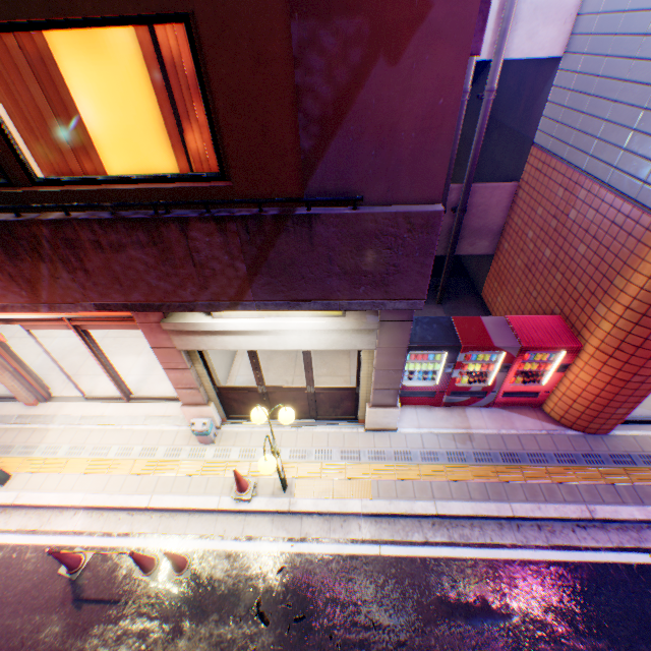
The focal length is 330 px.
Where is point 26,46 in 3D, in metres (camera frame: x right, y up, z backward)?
(-3.37, 3.15, -3.67)

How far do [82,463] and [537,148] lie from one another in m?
12.4

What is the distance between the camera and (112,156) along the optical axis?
468 centimetres

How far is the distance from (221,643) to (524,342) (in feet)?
23.7

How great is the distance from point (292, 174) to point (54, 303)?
3.35 m

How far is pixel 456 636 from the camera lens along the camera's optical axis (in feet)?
16.2

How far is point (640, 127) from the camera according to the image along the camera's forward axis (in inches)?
196

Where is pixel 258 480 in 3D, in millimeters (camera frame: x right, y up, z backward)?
(-1348, -3139, -6586)

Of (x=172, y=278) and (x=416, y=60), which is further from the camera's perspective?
(x=172, y=278)

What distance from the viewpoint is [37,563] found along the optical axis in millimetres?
5855

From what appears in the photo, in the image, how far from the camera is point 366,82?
99.5 inches

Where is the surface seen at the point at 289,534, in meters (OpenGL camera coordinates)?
(-0.67, -3.87, -6.03)

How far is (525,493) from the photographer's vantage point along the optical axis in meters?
6.21

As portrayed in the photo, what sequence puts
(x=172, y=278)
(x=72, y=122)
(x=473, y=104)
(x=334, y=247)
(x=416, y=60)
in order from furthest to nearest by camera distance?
(x=473, y=104), (x=72, y=122), (x=172, y=278), (x=334, y=247), (x=416, y=60)

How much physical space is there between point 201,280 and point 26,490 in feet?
22.1

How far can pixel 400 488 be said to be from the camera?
6.37 meters

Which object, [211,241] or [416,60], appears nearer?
[416,60]

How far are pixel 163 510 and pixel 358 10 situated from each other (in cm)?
791

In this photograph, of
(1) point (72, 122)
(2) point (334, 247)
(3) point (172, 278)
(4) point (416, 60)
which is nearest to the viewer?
(4) point (416, 60)

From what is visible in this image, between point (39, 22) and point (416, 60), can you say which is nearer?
point (416, 60)

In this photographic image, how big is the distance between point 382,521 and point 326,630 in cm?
184

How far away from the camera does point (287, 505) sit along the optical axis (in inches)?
245

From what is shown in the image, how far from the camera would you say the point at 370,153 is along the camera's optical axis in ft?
9.37
